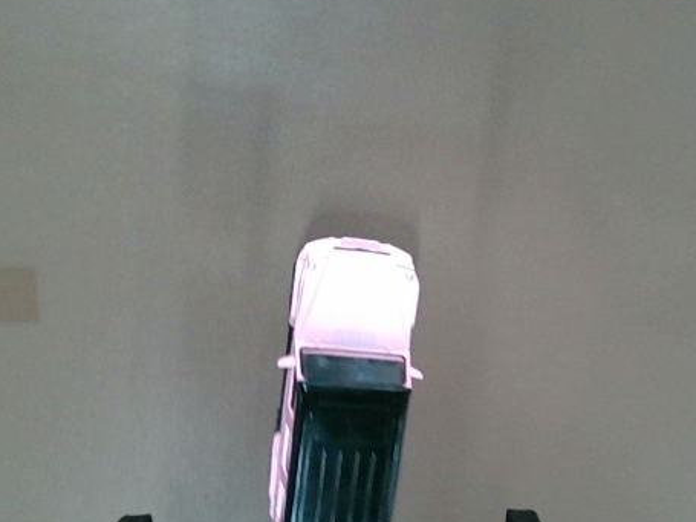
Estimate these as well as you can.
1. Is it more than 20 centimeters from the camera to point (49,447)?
yep
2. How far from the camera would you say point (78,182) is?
approximately 24.0 centimeters
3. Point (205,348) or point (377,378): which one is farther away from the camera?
point (205,348)
